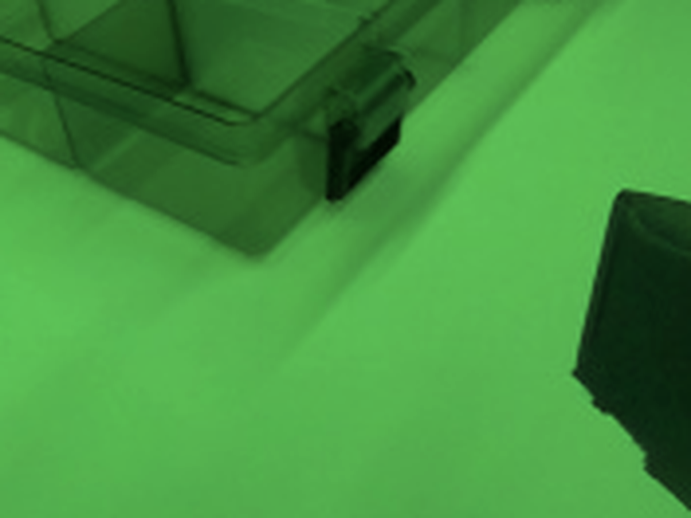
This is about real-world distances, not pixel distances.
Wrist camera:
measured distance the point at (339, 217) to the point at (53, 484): 9.6 centimeters
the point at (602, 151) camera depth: 23.3 centimeters
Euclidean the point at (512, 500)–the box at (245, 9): 13.4 centimeters
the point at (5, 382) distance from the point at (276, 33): 11.1 centimeters
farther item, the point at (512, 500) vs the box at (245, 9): the box at (245, 9)
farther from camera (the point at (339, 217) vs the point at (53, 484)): the point at (339, 217)
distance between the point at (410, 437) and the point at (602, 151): 10.0 centimeters
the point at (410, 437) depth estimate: 17.4 centimeters
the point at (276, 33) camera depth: 22.0 centimeters
